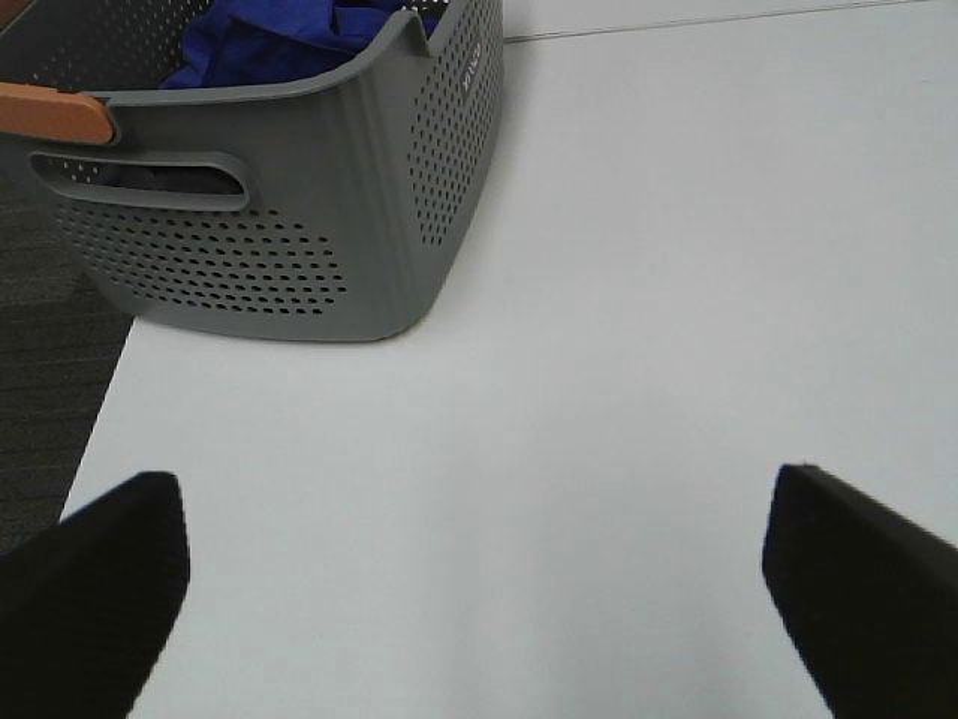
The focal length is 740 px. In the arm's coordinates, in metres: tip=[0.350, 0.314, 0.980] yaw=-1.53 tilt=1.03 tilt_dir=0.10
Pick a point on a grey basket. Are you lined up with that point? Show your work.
Grey basket: at (271, 225)
Where the gripper would land, going straight down: below the picture
Offset right in the picture ≈ -0.121 m
Offset up in the picture ≈ 0.234 m
Picture right, in the arm's axes = (cos(yaw), sin(yaw)) = (cos(-1.53), sin(-1.53)) = (0.041, -0.999)
Picture up, in the arm's axes = (-sin(yaw), cos(yaw)) = (0.999, 0.041)
Move = offset right × picture right + offset up × picture up = -0.121 × (0.041, -0.999) + 0.234 × (0.999, 0.041) = (0.229, 0.130) m
New position = tip + move = (0.350, 0.314) + (0.229, 0.130) = (0.579, 0.444) m
Distance to move = √(0.229² + 0.130²) = 0.263 m
Lined up (within 0.02 m)? 0.263 ≥ 0.02, so no
